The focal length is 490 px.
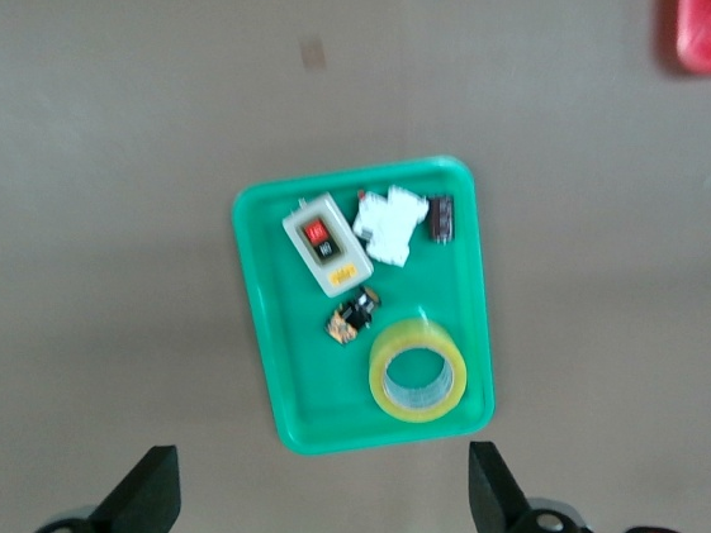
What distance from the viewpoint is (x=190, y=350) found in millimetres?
596

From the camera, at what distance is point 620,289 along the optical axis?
579 millimetres

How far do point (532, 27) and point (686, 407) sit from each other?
0.50m

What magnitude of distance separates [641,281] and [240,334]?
483 mm

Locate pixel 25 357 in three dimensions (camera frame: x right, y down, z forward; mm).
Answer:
(-403, 112, 597)

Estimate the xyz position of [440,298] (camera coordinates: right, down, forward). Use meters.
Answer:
(0.100, 0.037, 0.580)

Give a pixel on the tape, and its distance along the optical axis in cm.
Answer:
[418, 370], 60.2 cm

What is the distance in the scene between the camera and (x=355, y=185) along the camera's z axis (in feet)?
1.77

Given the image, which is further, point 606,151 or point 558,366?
point 558,366

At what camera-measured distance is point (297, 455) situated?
0.63m

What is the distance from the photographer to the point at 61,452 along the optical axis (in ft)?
2.06

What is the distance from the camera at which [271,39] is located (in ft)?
1.68

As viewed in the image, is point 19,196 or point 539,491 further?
point 539,491

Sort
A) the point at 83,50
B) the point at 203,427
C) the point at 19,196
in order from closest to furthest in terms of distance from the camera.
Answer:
the point at 83,50 < the point at 19,196 < the point at 203,427

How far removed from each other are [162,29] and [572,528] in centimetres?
56.3

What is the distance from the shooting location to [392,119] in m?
0.53

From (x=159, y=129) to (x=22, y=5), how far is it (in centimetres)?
17.8

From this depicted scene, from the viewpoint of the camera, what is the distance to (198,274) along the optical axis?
572 millimetres
